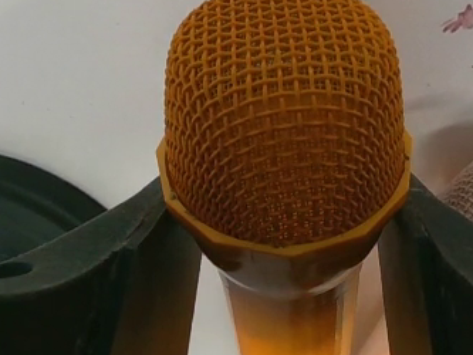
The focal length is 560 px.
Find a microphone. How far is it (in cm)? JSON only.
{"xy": [283, 154], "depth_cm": 9.5}
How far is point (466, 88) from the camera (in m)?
0.155
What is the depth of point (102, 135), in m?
0.202
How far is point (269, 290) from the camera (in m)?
0.110
